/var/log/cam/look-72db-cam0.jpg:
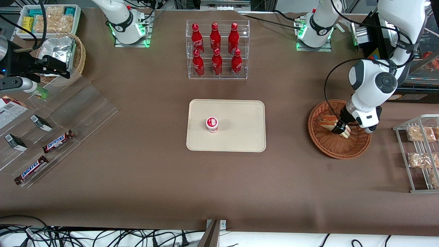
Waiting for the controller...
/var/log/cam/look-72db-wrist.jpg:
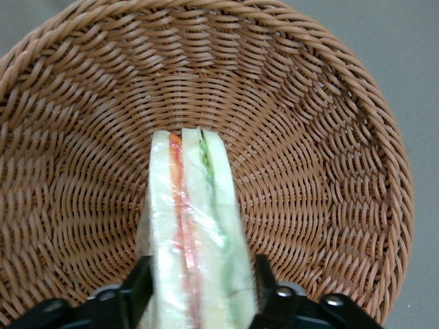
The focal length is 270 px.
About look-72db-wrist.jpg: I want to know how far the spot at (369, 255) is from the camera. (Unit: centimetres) 18.3 cm
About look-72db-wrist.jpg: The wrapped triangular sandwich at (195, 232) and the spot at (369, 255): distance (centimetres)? 12.6 cm
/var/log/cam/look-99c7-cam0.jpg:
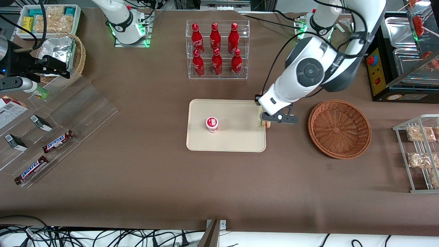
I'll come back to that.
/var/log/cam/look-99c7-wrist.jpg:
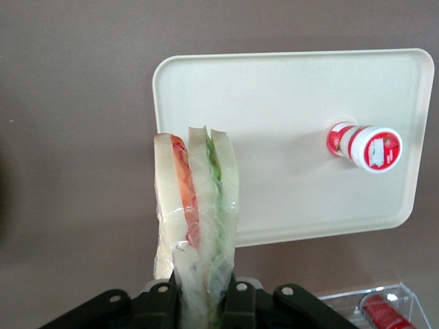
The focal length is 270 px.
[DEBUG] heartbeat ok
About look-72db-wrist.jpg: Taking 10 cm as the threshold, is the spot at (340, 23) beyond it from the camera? yes
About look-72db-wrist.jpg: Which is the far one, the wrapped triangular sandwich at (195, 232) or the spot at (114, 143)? the spot at (114, 143)
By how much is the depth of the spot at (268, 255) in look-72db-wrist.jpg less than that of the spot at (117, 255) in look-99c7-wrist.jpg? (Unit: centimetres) 16.0 cm
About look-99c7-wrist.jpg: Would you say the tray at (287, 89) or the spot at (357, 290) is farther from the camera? the spot at (357, 290)
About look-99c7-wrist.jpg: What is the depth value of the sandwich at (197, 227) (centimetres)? 12.4 cm
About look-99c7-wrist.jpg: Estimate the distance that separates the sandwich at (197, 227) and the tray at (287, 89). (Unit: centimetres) 26.8 cm
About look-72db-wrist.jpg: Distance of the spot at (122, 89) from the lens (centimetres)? 19.0 cm
